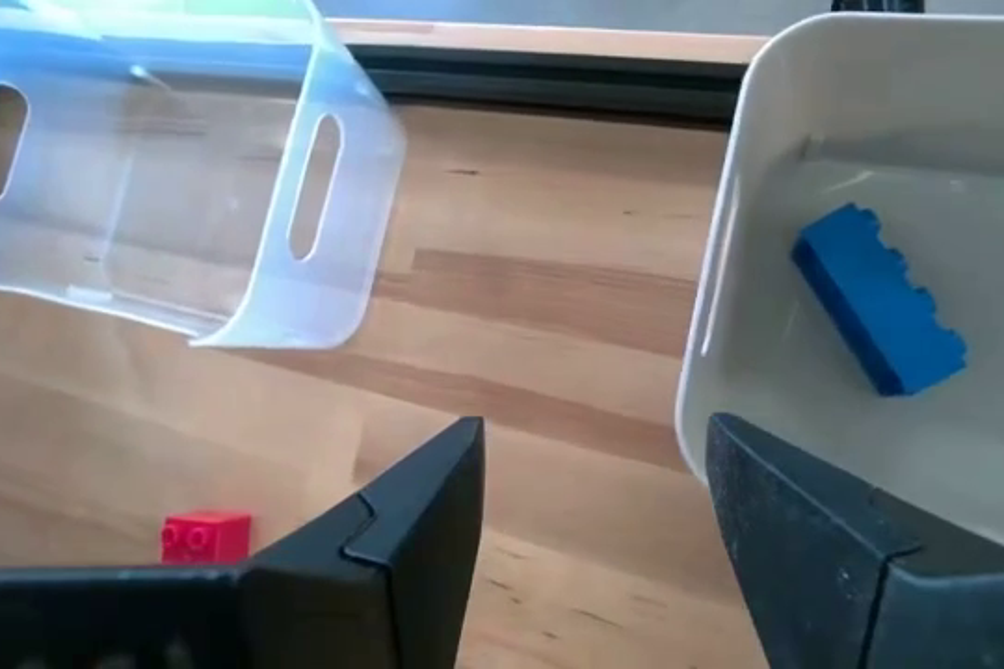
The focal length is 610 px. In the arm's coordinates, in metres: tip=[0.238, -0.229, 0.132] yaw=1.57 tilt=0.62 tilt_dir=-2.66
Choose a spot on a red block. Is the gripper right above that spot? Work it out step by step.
Red block: pixel (205, 536)
Spot straight below the gripper: (682, 445)
Offset right in the image ≈ -0.210 m
Offset up in the image ≈ -0.042 m
Image right, in the arm's axes = (cos(yaw), sin(yaw)) = (cos(1.57), sin(1.57)) = (0.001, 1.000)
Image up, in the arm's axes = (-sin(yaw), cos(yaw)) = (-1.000, 0.001)
Move = offset right × image right + offset up × image up = -0.210 × (0.001, 1.000) + (-0.042) × (-1.000, 0.001) = (0.042, -0.210) m
Target = tip + move = (0.238, -0.229) + (0.042, -0.210) = (0.280, -0.439) m
Length of the move = √(0.042² + (-0.210)²) = 0.214 m
Lined up (within 0.02 m)? 0.214 ≥ 0.02, so no
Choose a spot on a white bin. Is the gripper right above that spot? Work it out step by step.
White bin: pixel (939, 119)
Spot straight below the gripper: (682, 445)
Offset right in the image ≈ 0.091 m
Offset up in the image ≈ 0.105 m
Image right, in the arm's axes = (cos(yaw), sin(yaw)) = (cos(1.57), sin(1.57)) = (0.001, 1.000)
Image up, in the arm's axes = (-sin(yaw), cos(yaw)) = (-1.000, 0.001)
Move = offset right × image right + offset up × image up = 0.091 × (0.001, 1.000) + 0.105 × (-1.000, 0.001) = (-0.105, 0.091) m
Target = tip + move = (0.238, -0.229) + (-0.105, 0.091) = (0.133, -0.138) m
Length of the move = √((-0.105)² + 0.091²) = 0.139 m
Lined up (within 0.02 m)? 0.139 ≥ 0.02, so no
